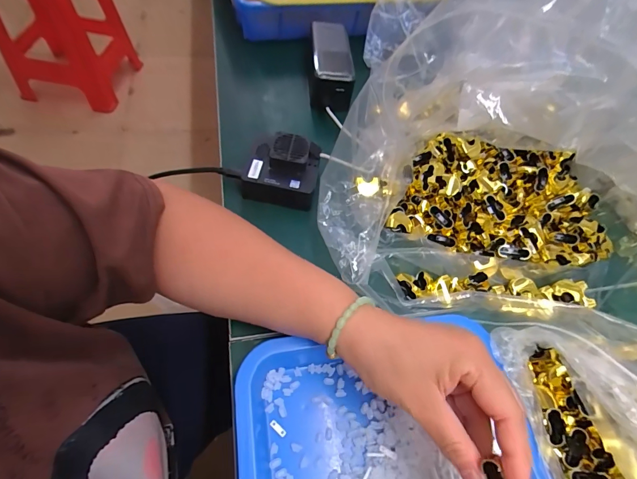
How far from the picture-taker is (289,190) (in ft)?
1.214

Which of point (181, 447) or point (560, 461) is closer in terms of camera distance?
point (560, 461)

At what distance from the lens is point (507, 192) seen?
39.8cm

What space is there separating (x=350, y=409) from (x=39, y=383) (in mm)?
216

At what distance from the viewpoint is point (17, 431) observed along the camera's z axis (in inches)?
7.71

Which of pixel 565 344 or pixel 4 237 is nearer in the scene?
pixel 4 237

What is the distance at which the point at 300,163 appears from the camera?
37.1 cm

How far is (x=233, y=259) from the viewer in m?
0.275

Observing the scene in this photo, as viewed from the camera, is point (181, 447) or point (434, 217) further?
point (181, 447)

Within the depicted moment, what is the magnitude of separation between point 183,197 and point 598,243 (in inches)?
16.80

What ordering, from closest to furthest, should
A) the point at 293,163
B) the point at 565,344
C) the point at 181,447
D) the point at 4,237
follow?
the point at 4,237 → the point at 565,344 → the point at 293,163 → the point at 181,447

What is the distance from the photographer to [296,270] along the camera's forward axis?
0.899 feet

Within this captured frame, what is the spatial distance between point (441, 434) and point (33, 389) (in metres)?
0.243

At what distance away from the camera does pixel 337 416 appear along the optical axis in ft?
0.942

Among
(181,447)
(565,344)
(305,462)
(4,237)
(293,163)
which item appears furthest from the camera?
(181,447)

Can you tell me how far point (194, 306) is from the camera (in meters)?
0.298

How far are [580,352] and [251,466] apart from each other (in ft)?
0.923

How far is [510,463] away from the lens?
197mm

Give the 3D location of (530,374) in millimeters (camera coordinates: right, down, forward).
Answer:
(177, 113, 294)

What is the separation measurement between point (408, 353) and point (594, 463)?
18.8 cm

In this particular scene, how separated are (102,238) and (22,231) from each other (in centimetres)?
4.7

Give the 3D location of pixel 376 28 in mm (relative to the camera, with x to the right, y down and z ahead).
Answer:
(81, -295, 492)

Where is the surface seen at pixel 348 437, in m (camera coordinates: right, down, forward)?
(0.024, 0.157, 0.279)
